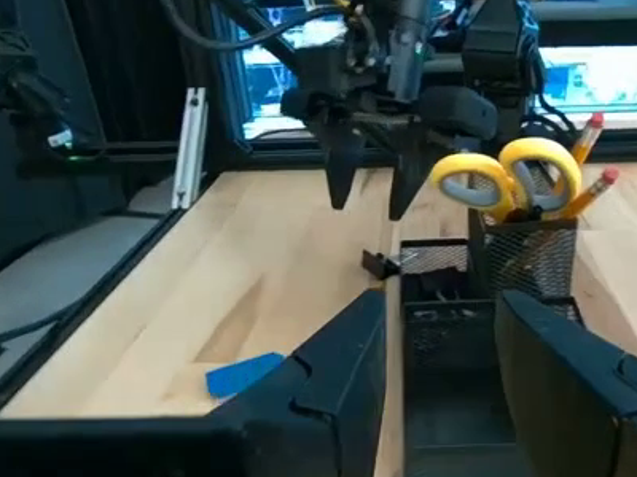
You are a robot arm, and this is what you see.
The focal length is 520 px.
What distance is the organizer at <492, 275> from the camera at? The depth is 0.293 meters.
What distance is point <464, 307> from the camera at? The depth is 0.297 meters.
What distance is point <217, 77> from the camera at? The depth is 0.634 meters.
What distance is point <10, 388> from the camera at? The depth is 0.366 meters.
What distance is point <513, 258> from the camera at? The depth is 0.283 meters.
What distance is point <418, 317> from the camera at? The depth is 0.306 meters.
